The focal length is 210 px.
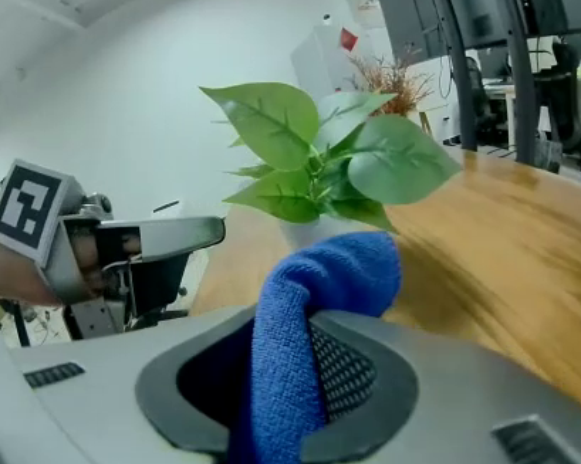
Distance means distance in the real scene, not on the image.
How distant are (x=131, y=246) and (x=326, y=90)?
1707 mm

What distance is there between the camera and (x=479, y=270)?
0.17 m

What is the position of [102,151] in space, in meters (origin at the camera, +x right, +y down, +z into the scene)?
(-1.891, -0.756, 1.628)

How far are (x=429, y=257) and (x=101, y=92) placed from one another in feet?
8.75

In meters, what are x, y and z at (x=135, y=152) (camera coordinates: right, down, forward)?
(-1.524, -0.741, 1.724)

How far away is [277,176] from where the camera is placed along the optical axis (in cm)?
14.7

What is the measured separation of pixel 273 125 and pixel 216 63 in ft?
6.96

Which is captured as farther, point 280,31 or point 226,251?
point 280,31

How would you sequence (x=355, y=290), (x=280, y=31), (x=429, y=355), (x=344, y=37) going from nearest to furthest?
1. (x=429, y=355)
2. (x=355, y=290)
3. (x=344, y=37)
4. (x=280, y=31)

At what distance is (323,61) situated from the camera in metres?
1.24

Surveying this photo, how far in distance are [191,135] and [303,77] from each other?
3.838 feet

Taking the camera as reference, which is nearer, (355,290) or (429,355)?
(429,355)

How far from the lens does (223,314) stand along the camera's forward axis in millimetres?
95

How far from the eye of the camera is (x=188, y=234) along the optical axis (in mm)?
160

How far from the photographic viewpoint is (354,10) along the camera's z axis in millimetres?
1345

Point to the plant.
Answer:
(326,159)

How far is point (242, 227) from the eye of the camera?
43.0 cm

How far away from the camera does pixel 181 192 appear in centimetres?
199.5
